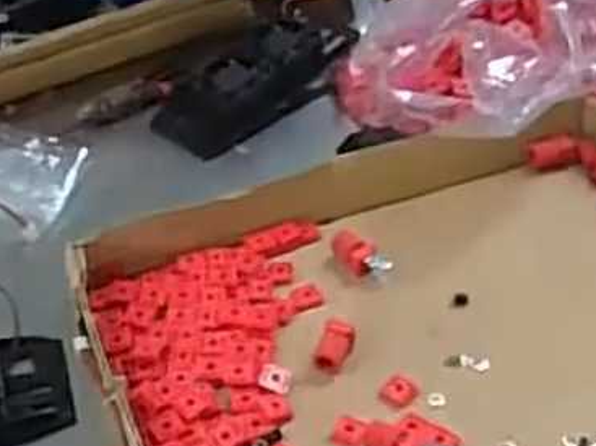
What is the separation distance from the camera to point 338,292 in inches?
20.35

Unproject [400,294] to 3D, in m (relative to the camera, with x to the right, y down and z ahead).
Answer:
(0.050, 0.035, 0.513)

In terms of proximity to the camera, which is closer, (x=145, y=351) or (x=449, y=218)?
(x=145, y=351)

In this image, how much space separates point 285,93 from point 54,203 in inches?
6.27

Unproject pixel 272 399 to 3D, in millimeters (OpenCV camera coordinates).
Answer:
(-12, 78, 457)

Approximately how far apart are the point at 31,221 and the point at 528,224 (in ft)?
0.875

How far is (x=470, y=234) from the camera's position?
21.34 inches

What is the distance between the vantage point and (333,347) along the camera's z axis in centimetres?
47.0

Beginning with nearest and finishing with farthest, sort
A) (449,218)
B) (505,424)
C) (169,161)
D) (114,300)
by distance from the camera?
(505,424) → (114,300) → (449,218) → (169,161)

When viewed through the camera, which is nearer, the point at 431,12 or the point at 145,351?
the point at 145,351

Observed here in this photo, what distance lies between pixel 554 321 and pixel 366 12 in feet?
0.794

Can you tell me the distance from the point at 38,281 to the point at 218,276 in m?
0.107

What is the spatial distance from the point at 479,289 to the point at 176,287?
15.0 cm

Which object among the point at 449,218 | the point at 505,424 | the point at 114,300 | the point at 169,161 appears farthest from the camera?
the point at 169,161

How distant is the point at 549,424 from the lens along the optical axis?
448 mm

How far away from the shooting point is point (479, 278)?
1.699 ft

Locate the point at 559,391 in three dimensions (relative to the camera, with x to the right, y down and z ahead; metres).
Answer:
(0.115, 0.075, 0.463)

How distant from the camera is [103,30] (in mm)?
635

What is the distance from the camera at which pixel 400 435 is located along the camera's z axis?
43.6 centimetres

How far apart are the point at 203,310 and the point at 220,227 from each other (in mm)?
54

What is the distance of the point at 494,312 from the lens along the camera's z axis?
19.75 inches

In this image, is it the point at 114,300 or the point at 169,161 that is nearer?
the point at 114,300

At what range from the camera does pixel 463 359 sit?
477mm
